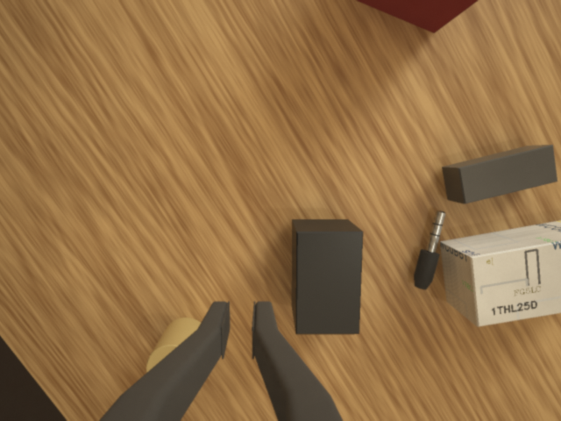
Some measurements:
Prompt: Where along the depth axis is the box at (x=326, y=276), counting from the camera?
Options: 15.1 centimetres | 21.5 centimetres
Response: 21.5 centimetres

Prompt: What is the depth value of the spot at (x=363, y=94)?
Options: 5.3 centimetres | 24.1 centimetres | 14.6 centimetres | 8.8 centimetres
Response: 24.1 centimetres

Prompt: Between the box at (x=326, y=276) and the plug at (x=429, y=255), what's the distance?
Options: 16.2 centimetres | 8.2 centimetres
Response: 8.2 centimetres

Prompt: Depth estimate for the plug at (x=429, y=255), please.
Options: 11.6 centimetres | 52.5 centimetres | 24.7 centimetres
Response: 24.7 centimetres

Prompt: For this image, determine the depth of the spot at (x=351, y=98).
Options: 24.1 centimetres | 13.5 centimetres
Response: 24.1 centimetres

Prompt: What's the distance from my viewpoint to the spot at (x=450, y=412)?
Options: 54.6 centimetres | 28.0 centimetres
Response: 28.0 centimetres

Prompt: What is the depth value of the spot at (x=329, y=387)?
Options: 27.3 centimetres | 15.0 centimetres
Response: 27.3 centimetres

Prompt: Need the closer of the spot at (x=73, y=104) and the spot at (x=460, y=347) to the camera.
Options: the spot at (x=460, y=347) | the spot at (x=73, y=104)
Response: the spot at (x=73, y=104)

